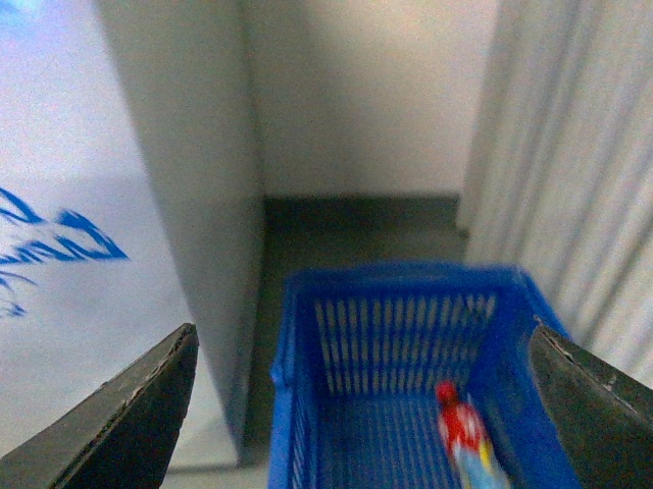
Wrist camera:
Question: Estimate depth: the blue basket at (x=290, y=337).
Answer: Approx. 467 mm.

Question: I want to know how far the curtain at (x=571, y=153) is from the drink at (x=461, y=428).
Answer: Approx. 395 mm.

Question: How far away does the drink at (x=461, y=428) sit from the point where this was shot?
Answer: Approx. 565 mm.

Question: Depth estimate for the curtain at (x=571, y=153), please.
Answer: Approx. 506 mm.

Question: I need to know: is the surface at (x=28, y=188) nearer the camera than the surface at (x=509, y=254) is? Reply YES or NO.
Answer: YES.

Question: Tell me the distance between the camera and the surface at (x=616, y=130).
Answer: Approx. 433 mm.

